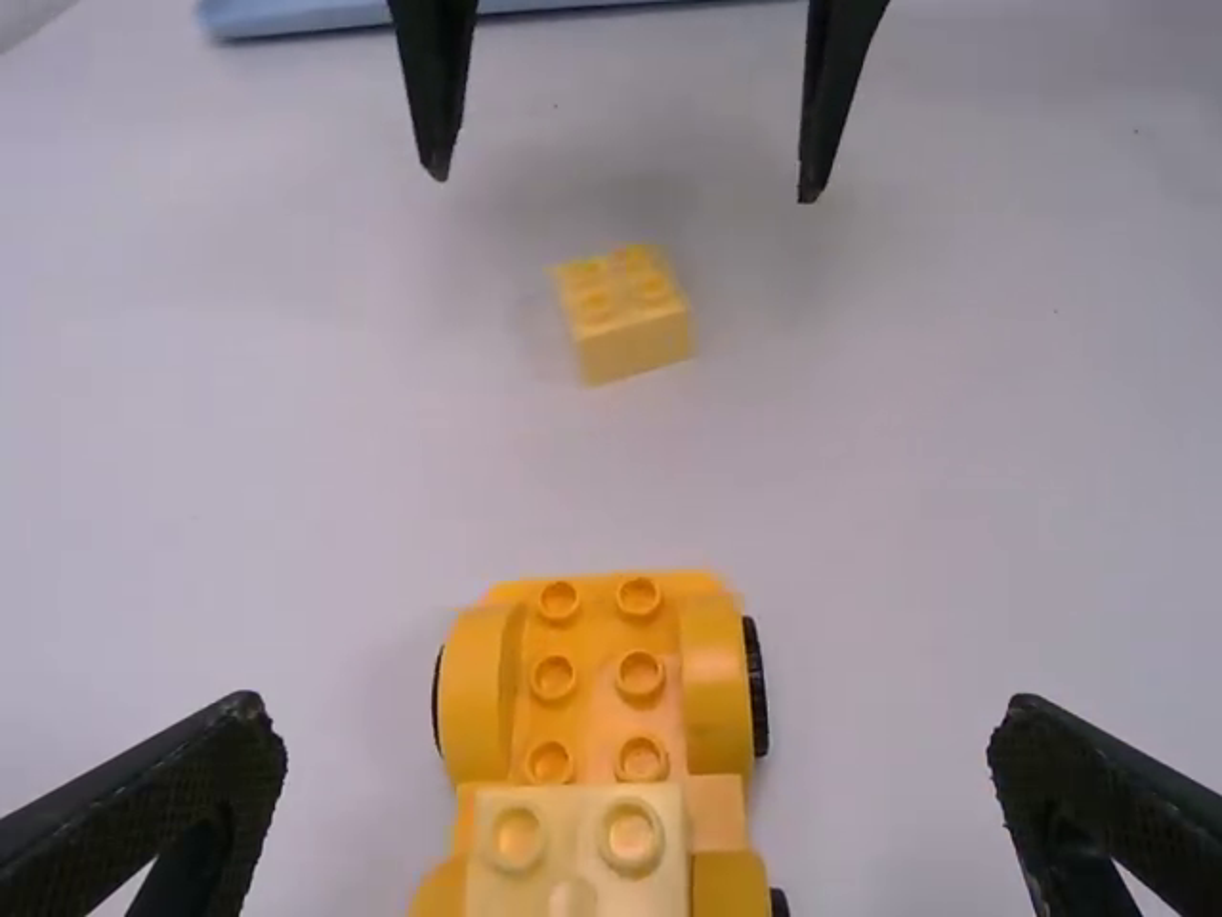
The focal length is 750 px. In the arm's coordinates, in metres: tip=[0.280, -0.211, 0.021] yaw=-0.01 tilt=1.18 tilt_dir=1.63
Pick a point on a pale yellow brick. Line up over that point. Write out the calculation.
Pale yellow brick: pixel (577, 849)
Spot straight below the gripper: (655, 790)
Error right in the picture ≈ -0.012 m
Error up in the picture ≈ -0.007 m
Picture right, in the arm's axes = (cos(yaw), sin(yaw)) = (cos(-0.01), sin(-0.01)) = (1.000, -0.010)
Picture up, in the arm's axes = (-sin(yaw), cos(yaw)) = (0.010, 1.000)
Move = error right * picture right + error up * picture up = -0.012 * (1.000, -0.010) + (-0.007) * (0.010, 1.000) = (-0.012, -0.007) m
Goal = tip + move = (0.280, -0.211) + (-0.012, -0.007) = (0.268, -0.218) m
Length of the move = sqrt((-0.012)^2 + (-0.007)^2) = 0.014 m
Lined up before the move (within 0.02 m)? 0.014 < 0.02, so yes
